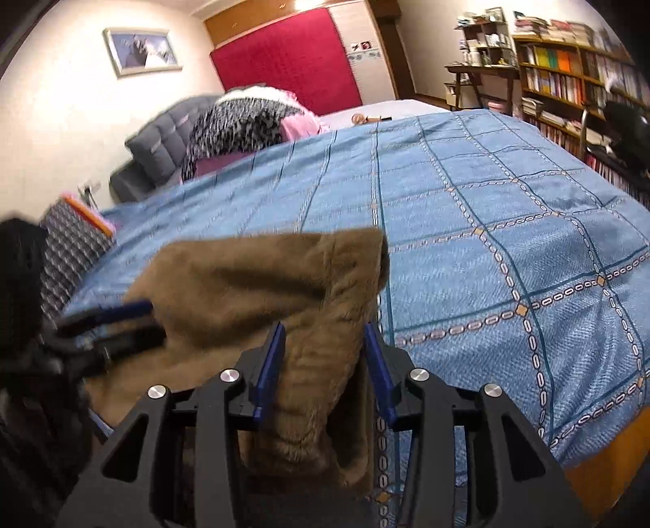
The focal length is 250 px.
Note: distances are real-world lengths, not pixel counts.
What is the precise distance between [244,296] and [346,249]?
8.3 centimetres

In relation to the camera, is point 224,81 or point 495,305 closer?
point 495,305

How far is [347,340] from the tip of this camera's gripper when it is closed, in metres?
0.016

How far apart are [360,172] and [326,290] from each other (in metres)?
0.411

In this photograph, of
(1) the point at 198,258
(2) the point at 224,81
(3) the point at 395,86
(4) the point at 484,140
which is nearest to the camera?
(1) the point at 198,258

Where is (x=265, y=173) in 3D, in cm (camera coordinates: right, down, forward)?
(-15.8, -25.9, 65.5)

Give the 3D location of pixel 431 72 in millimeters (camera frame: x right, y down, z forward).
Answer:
(2047, -3652, 3306)

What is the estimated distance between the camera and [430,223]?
303mm

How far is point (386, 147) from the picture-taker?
0.549 meters

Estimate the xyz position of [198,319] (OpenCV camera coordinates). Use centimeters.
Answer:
(-9.9, 4.2, 17.9)

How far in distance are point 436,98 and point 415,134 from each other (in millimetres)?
4782

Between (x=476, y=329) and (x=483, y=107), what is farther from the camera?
(x=483, y=107)

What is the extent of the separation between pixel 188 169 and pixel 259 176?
951 millimetres

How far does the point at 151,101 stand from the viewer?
4.652 ft

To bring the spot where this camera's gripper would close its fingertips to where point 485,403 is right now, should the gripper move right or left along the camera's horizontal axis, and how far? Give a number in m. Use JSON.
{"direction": "right", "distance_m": 0.051}

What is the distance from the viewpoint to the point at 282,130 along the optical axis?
40.83 inches

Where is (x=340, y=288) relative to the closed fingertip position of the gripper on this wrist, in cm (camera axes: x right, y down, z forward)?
(0.9, -2.4, 1.6)

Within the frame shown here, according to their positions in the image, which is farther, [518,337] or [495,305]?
[495,305]

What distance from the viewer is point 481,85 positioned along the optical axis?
7.013 feet

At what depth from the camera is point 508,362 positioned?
0.141 m

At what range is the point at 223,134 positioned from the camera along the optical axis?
1054 millimetres

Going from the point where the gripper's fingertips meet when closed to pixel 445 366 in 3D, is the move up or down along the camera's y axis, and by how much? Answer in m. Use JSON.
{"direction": "down", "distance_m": 0.038}

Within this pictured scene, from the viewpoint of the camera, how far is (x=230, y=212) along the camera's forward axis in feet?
1.829

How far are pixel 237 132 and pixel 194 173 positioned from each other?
12.82 inches

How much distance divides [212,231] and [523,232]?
559mm

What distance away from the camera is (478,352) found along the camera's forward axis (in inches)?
6.14

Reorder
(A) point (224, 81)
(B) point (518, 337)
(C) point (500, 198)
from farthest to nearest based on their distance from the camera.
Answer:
(A) point (224, 81) > (C) point (500, 198) > (B) point (518, 337)
